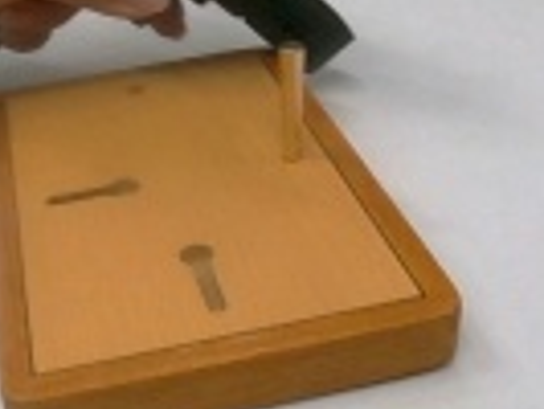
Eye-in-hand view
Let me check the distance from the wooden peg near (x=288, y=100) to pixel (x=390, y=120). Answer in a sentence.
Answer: The distance from the wooden peg near (x=288, y=100) to pixel (x=390, y=120) is 7.4 cm.
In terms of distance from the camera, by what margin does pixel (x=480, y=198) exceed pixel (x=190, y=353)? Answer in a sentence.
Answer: In this image, pixel (x=480, y=198) is behind pixel (x=190, y=353) by roughly 8.8 cm.
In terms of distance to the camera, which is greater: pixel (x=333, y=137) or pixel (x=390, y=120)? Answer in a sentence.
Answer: Of pixel (x=333, y=137) and pixel (x=390, y=120), the camera is farther from pixel (x=390, y=120).
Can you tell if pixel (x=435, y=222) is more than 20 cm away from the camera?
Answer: yep
